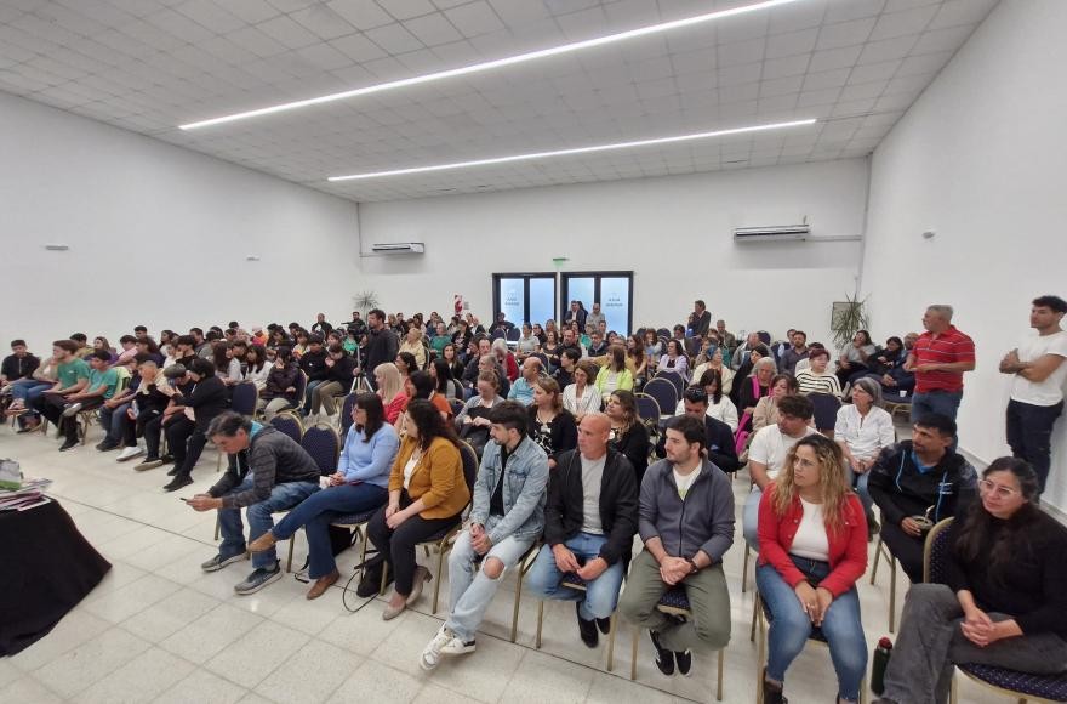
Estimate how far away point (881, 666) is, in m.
2.021
